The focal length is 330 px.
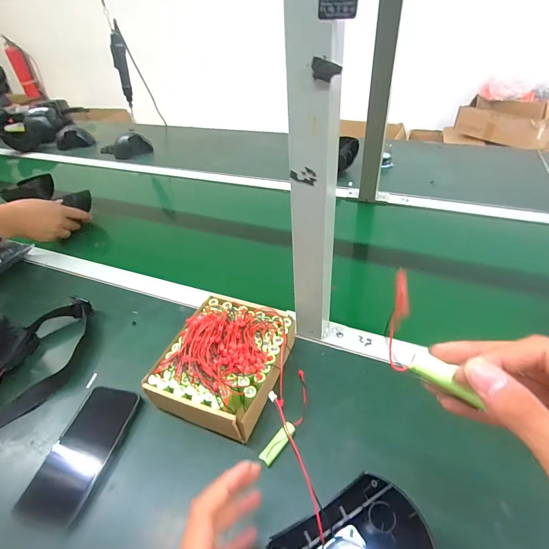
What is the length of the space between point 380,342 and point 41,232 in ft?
2.240

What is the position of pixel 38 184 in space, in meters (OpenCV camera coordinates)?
(-0.618, -0.235, 0.877)

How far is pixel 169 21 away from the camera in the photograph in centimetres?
116.3

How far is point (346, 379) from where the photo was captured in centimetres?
43.5

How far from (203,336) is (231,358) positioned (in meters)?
0.050

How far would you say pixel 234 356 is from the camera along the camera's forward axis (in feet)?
1.292

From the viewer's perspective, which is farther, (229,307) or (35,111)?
(35,111)

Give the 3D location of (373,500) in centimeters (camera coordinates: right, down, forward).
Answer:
(8.2, 18.7, 27.7)

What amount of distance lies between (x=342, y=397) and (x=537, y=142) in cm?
177.4

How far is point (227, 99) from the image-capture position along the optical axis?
144.9 cm

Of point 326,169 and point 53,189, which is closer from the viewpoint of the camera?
point 326,169

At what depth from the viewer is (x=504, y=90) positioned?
1.615 metres

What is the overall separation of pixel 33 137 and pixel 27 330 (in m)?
1.015

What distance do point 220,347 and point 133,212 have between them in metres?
0.865

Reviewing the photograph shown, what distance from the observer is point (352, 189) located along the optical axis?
833mm

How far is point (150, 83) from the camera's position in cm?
122.8

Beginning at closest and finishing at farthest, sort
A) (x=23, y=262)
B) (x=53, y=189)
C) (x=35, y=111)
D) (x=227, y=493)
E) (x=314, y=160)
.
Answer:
1. (x=227, y=493)
2. (x=314, y=160)
3. (x=23, y=262)
4. (x=53, y=189)
5. (x=35, y=111)

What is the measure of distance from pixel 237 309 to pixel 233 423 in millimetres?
164

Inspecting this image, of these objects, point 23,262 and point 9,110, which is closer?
point 23,262

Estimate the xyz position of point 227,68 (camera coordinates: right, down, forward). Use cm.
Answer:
(-19.4, -84.0, 136.7)

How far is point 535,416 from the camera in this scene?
16.5 cm

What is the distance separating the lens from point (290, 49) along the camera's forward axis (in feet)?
0.881

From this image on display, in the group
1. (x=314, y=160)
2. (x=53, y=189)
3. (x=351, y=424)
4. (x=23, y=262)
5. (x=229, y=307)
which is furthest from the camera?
(x=53, y=189)
